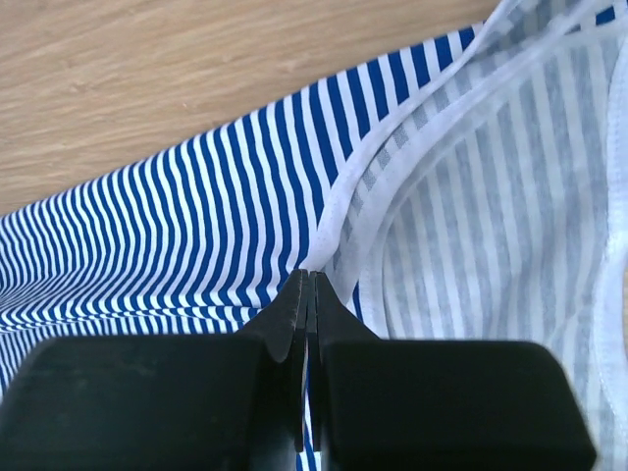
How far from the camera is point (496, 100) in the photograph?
15.6 cm

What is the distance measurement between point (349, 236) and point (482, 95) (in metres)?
0.083

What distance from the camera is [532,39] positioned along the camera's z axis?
14.9cm

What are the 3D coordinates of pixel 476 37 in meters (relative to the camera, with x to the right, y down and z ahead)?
(0.065, -0.080, 0.154)

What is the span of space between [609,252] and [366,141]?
0.110 m

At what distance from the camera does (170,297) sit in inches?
9.47

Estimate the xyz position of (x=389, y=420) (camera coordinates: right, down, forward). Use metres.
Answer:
(0.006, 0.015, 0.030)

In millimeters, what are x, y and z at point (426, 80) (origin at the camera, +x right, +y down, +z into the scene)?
(48, -67, 167)

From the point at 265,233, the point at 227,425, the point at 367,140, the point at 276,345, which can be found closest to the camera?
the point at 227,425

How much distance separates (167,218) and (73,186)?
0.087 meters

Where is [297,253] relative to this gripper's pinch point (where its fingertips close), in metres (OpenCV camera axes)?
(-0.007, -0.008, 0.056)

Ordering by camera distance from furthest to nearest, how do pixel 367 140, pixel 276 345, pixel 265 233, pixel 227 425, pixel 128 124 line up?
1. pixel 128 124
2. pixel 265 233
3. pixel 367 140
4. pixel 276 345
5. pixel 227 425

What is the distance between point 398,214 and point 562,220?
0.219 feet

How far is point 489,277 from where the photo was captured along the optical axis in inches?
6.69

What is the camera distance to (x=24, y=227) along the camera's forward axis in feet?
0.968

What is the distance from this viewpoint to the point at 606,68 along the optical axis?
0.142 meters

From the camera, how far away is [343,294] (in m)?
0.193

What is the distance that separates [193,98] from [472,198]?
159 millimetres

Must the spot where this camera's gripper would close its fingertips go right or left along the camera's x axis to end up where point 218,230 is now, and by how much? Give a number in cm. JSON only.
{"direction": "left", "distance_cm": 5.5}

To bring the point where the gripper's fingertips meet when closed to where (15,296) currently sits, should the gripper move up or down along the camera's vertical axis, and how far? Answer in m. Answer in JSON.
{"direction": "down", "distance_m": 0.033}

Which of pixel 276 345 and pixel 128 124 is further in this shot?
pixel 128 124

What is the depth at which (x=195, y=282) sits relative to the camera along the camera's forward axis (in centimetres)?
23.6

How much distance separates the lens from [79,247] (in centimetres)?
27.8

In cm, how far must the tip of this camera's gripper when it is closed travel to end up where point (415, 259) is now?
6.0

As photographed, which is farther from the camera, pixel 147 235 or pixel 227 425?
pixel 147 235

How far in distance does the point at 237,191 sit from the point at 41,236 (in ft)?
0.599

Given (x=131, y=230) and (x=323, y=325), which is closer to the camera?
(x=323, y=325)
